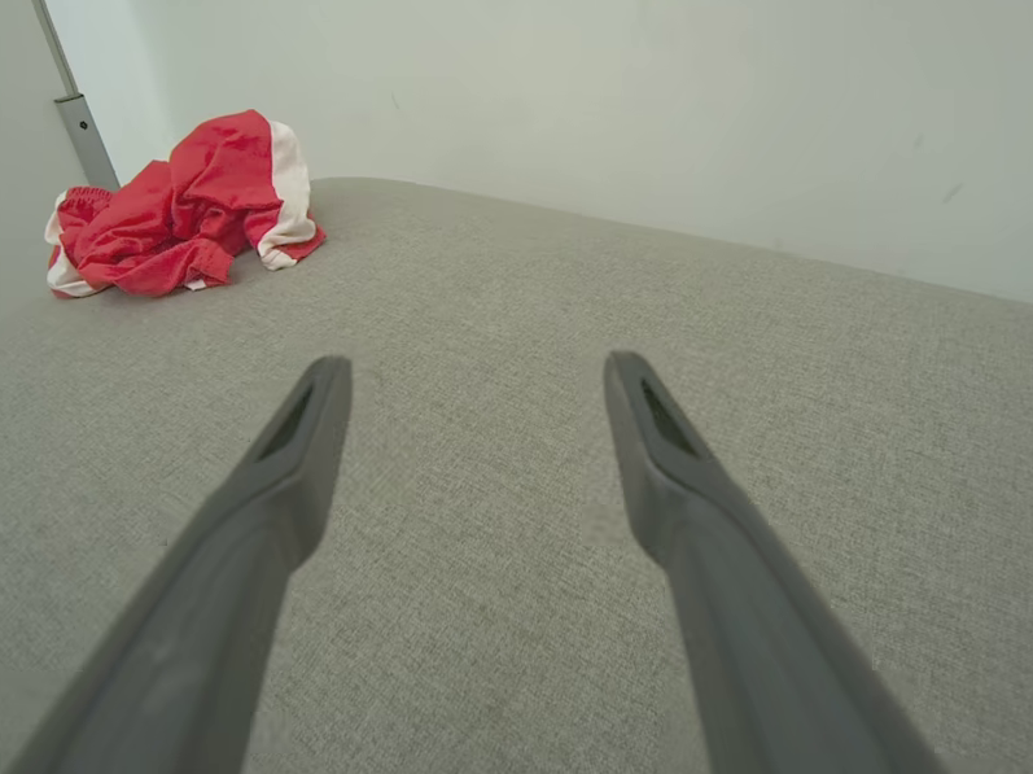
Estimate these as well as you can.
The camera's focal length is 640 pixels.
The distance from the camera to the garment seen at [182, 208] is 43 centimeters.
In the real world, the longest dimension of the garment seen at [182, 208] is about 18 centimeters.
